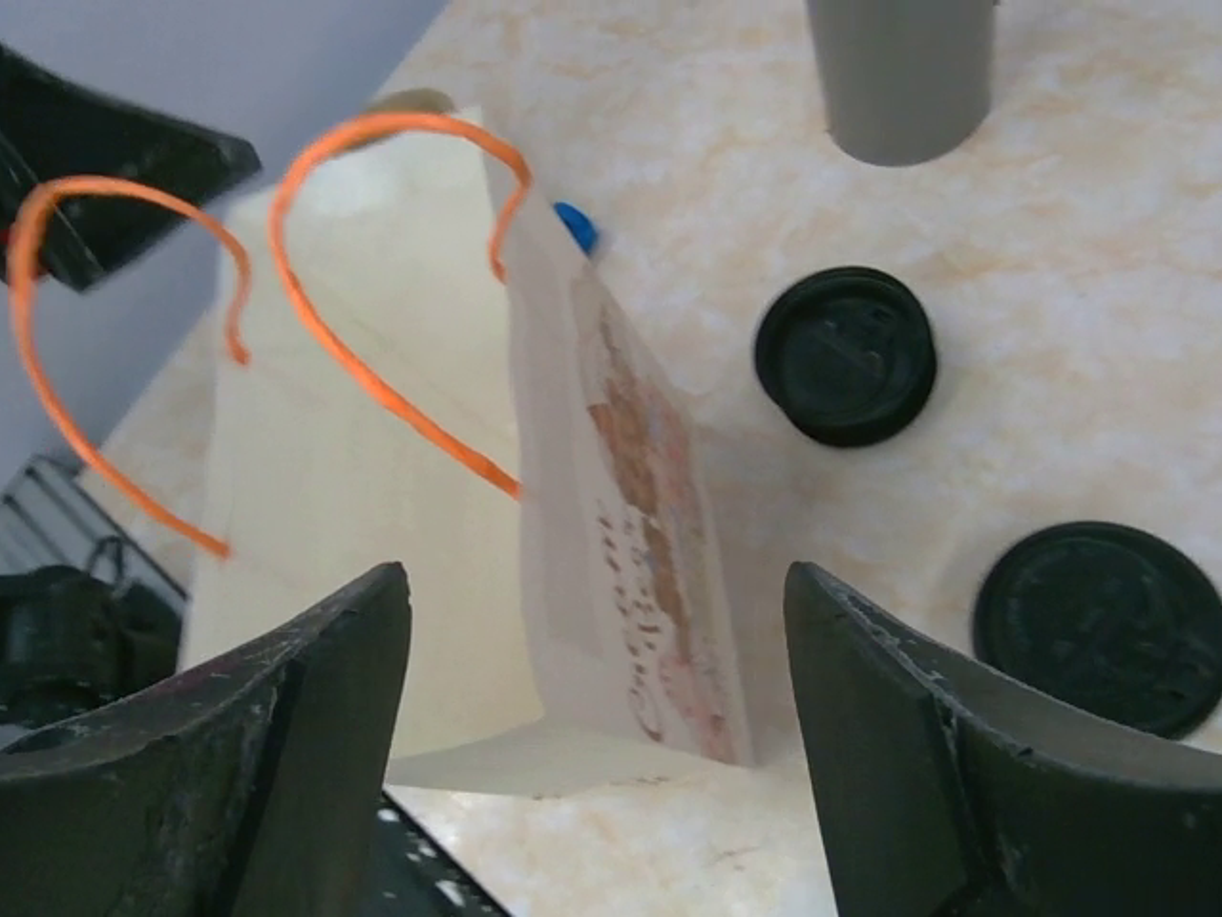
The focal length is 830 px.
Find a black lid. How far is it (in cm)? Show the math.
Pixel: (846, 363)
Edge pixels: (790, 287), (908, 422)
Span in the image = √((908 - 790)² + (422 - 287)²) = 179 px
True span ≈ 9.9 cm
Depth = focal length × true span / span in the image = 830 × 9.9 / 179 = 45.9 cm
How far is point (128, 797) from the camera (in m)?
0.061
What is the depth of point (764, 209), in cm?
56.6
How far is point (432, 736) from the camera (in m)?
0.227
